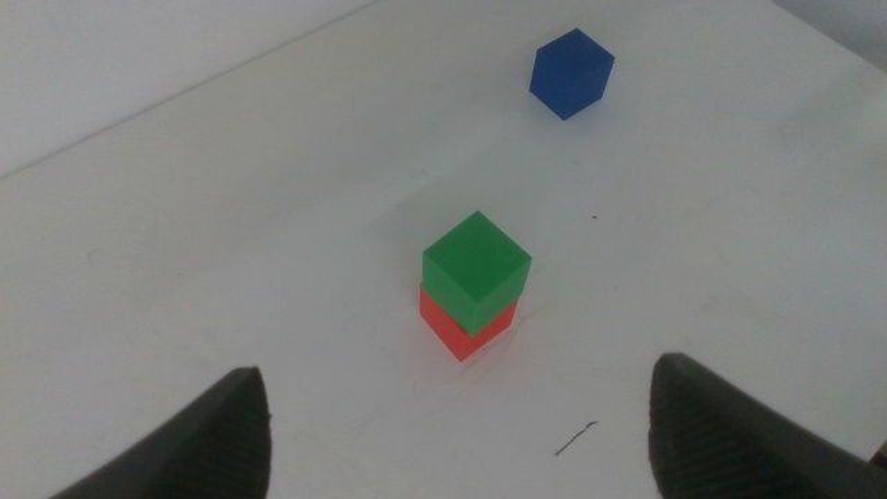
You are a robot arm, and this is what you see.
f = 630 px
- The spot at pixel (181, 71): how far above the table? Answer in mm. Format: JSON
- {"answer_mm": 53}
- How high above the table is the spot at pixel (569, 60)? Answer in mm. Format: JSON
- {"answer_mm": 50}
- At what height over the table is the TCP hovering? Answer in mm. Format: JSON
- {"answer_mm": 329}
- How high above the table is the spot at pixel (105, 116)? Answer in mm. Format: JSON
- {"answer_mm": 43}
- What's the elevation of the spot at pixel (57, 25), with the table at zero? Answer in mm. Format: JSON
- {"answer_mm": 137}
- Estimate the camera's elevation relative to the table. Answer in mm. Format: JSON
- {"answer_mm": 445}
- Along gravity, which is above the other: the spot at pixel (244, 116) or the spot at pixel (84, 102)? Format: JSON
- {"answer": "spot at pixel (84, 102)"}
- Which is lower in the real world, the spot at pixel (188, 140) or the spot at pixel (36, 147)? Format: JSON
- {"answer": "spot at pixel (188, 140)"}
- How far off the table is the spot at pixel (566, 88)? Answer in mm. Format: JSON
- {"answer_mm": 37}
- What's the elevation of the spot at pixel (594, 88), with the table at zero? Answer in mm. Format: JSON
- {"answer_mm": 23}
